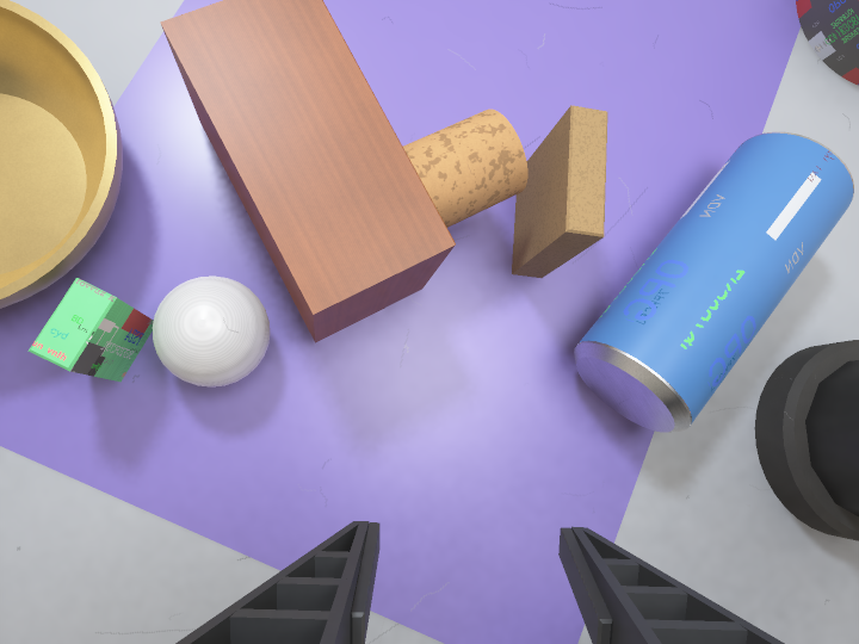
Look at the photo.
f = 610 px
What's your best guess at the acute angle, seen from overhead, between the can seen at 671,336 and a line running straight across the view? approximately 49 degrees
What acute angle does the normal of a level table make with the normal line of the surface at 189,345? approximately 25 degrees
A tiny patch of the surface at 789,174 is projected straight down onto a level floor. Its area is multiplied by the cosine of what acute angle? approximately 22 degrees
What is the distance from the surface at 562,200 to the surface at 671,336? approximately 6.4 cm
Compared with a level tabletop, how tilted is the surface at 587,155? approximately 0 degrees
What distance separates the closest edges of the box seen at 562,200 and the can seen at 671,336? approximately 2.6 cm
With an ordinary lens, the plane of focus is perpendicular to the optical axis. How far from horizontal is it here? approximately 14 degrees
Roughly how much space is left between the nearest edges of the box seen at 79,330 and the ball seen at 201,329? approximately 0.5 cm
